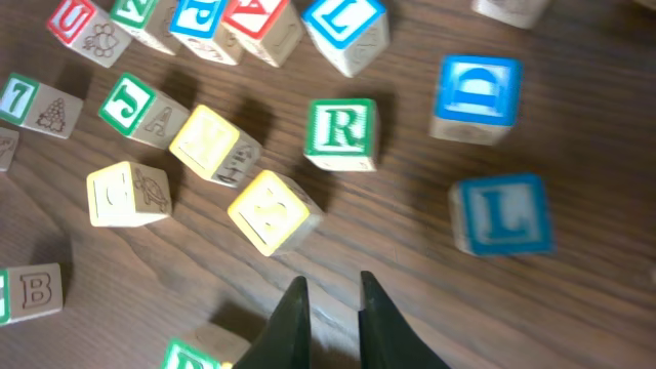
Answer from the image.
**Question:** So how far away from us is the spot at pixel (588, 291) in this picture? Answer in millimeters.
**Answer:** Around 145 mm.

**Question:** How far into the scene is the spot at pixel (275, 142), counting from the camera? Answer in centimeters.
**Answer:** Around 19.3 cm.

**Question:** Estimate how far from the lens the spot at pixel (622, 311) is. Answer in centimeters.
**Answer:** Around 14.1 cm.

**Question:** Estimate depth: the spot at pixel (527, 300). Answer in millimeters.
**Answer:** Around 150 mm.

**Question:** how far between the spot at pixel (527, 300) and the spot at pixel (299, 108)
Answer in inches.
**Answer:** Around 5.9 in.

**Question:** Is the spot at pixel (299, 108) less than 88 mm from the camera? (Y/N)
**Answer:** N.

